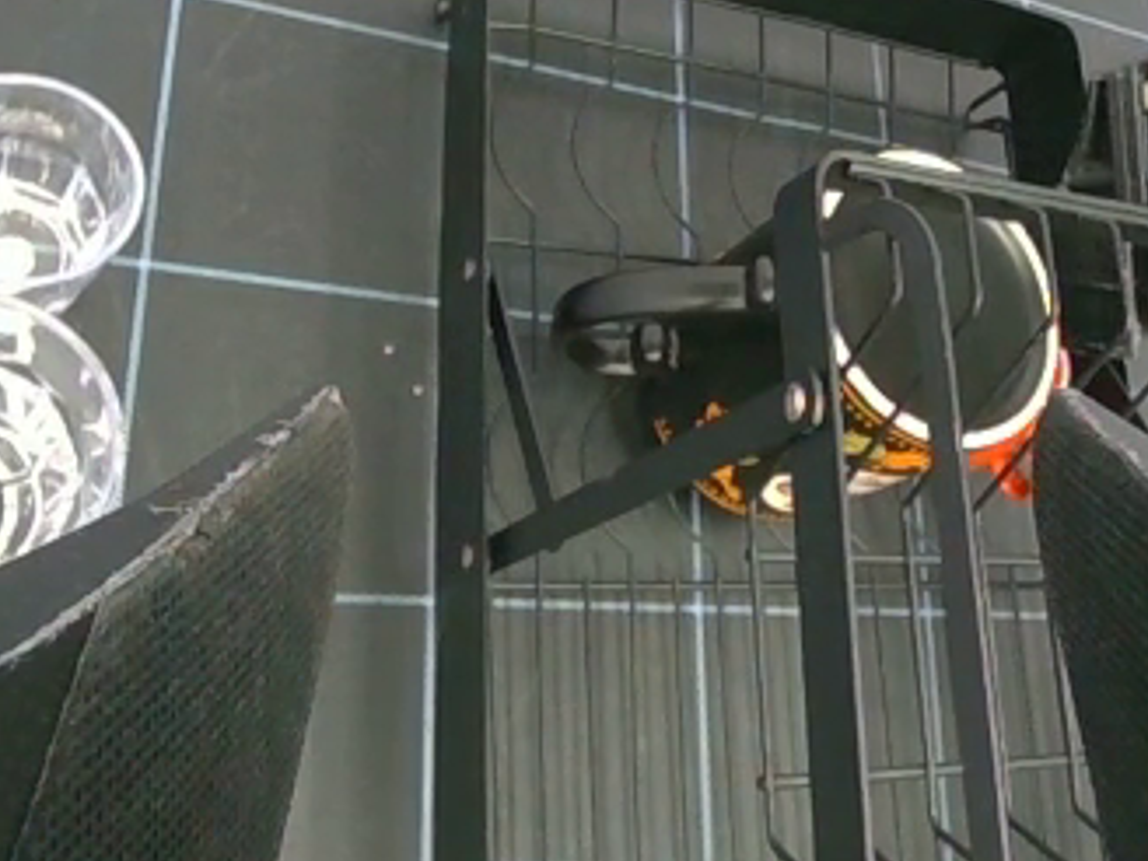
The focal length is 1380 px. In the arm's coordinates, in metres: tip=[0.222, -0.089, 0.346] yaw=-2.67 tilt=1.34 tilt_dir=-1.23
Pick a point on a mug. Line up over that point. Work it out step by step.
Mug: pixel (691, 334)
Spot straight below the gripper: (167, 720)
Error right in the image ≈ 0.136 m
Error up in the image ≈ 0.124 m
Image right, in the arm's axes = (cos(yaw), sin(yaw)) = (cos(-2.67), sin(-2.67)) = (-0.891, -0.454)
Image up, in the arm's axes = (-sin(yaw), cos(yaw)) = (0.454, -0.891)
Move = error right × image right + error up × image up = 0.136 × (-0.891, -0.454) + 0.124 × (0.454, -0.891) = (-0.065, -0.172) m
New position = tip + move = (0.222, -0.089) + (-0.065, -0.172) = (0.157, -0.261) m
Length of the move = √((-0.065)² + (-0.172)²) = 0.184 m
Already lined up (within 0.02 m)? 0.184 ≥ 0.02, so no
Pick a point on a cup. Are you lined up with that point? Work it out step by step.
Cup: pixel (22, 183)
Spot straight below the gripper: (167, 720)
Error right in the image ≈ -0.070 m
Error up in the image ≈ 0.160 m
Image right, in the arm's axes = (cos(yaw), sin(yaw)) = (cos(-2.67), sin(-2.67)) = (-0.891, -0.454)
Image up, in the arm's axes = (-sin(yaw), cos(yaw)) = (0.454, -0.891)
Move = error right × image right + error up × image up = -0.070 × (-0.891, -0.454) + 0.160 × (0.454, -0.891) = (0.135, -0.111) m
New position = tip + move = (0.222, -0.089) + (0.135, -0.111) = (0.357, -0.200) m
Length of the move = √(0.135² + (-0.111)²) = 0.175 m
Lined up (within 0.02 m)? 0.175 ≥ 0.02, so no
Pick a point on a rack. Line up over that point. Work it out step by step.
Rack: pixel (768, 831)
Spot straight below the gripper: (167, 720)
Error right in the image ≈ 0.213 m
Error up in the image ≈ -0.028 m
Image right, in the arm's axes = (cos(yaw), sin(yaw)) = (cos(-2.67), sin(-2.67)) = (-0.891, -0.454)
Image up, in the arm's axes = (-sin(yaw), cos(yaw)) = (0.454, -0.891)
Move = error right × image right + error up × image up = 0.213 × (-0.891, -0.454) + (-0.028) × (0.454, -0.891) = (-0.202, -0.072) m
New position = tip + move = (0.222, -0.089) + (-0.202, -0.072) = (0.020, -0.161) m
Length of the move = √((-0.202)² + (-0.072)²) = 0.214 m
Already lined up (within 0.02 m)? 0.214 ≥ 0.02, so no
